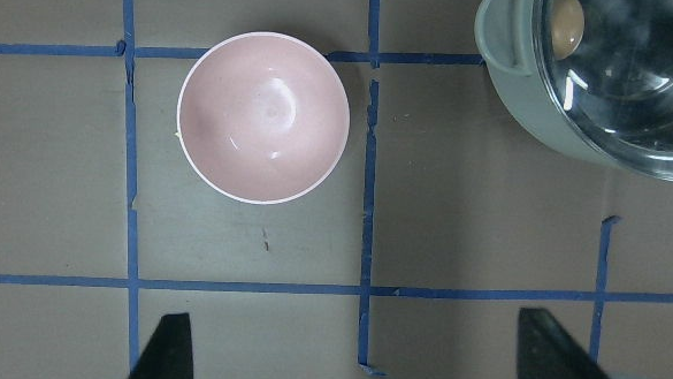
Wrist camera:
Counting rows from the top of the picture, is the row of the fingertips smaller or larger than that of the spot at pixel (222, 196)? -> larger
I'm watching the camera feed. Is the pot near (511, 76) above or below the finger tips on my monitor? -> above
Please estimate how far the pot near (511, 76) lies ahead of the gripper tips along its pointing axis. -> 0.282 meters
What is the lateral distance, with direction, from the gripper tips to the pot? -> right: 0.152 meters
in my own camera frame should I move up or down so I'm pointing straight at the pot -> up
